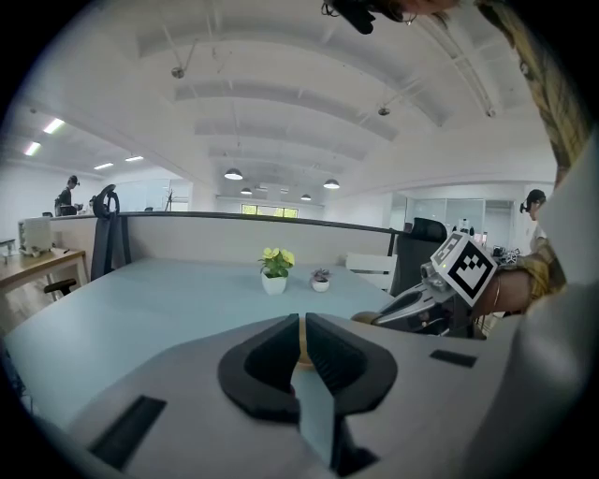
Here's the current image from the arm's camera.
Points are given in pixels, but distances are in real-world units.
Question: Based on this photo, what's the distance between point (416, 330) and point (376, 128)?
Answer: 429.2 centimeters

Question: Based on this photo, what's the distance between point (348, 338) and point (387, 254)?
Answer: 113.2 centimeters

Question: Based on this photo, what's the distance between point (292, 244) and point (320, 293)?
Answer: 35.8 centimeters

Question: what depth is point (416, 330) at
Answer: 15.2 centimeters

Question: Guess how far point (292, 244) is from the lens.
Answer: 78.5 centimeters

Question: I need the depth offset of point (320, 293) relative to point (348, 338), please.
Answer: 43.1 centimeters

